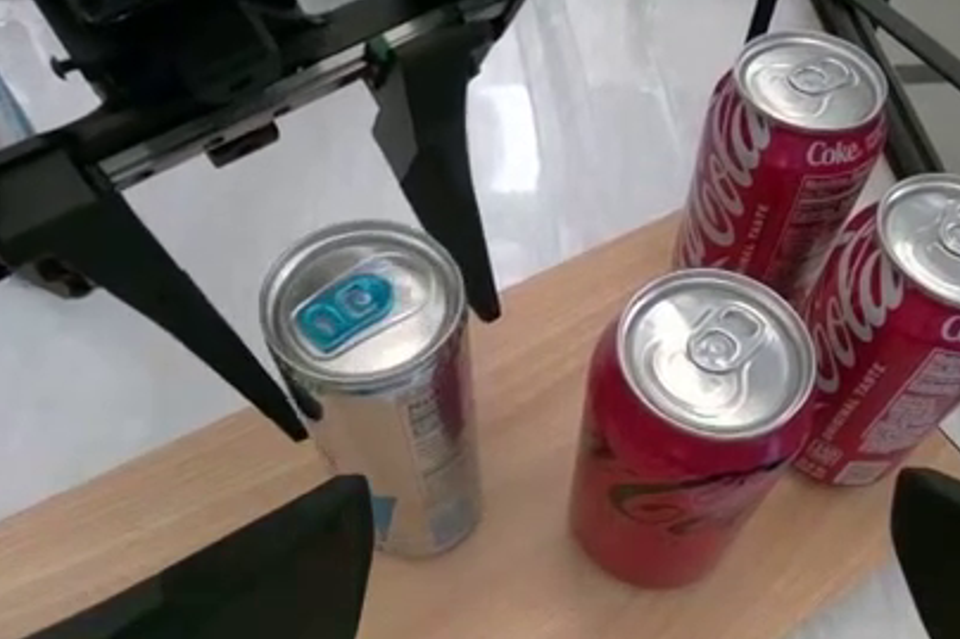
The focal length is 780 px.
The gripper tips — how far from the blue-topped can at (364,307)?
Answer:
approximately 113 mm
